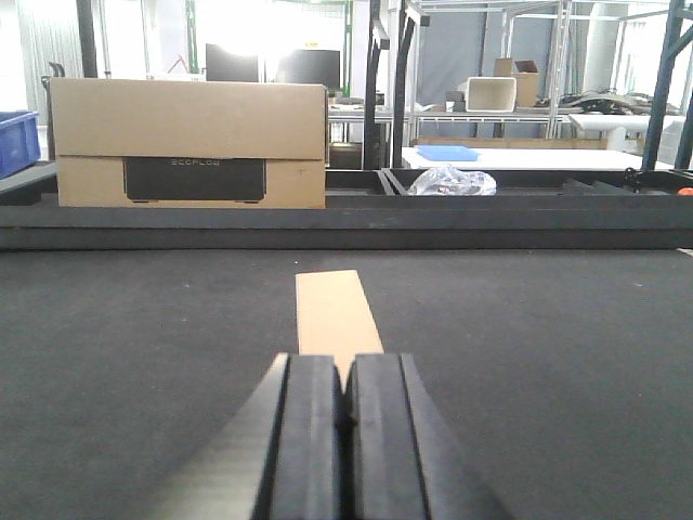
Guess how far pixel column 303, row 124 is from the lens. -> 96.1 cm
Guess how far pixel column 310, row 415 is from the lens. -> 9.3 cm
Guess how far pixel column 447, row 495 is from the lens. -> 7.6 cm
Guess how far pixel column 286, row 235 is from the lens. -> 98.4 cm
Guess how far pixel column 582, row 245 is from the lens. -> 103.2 cm
